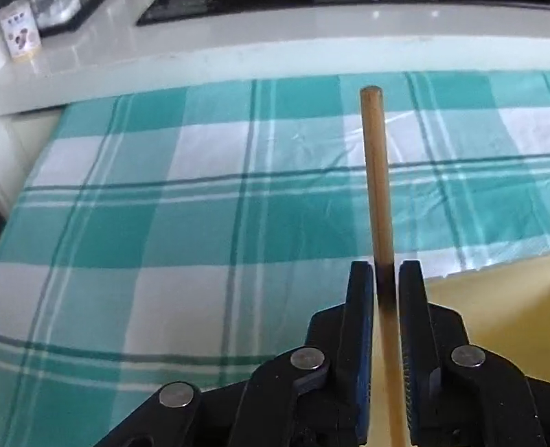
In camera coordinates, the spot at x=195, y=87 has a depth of 0.480 m.
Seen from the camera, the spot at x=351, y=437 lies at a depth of 0.072 m.
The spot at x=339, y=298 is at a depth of 0.299 m.
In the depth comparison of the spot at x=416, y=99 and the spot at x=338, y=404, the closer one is the spot at x=338, y=404.
